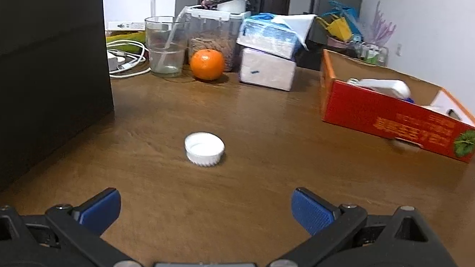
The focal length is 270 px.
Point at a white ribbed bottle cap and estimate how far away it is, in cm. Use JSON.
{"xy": [204, 149], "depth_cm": 28.3}
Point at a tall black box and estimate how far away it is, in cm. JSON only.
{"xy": [10, 39], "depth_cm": 19.0}
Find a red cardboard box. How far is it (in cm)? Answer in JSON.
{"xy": [398, 114], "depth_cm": 33.3}
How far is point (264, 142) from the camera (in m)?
0.330
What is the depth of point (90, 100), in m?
0.321
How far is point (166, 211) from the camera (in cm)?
22.5
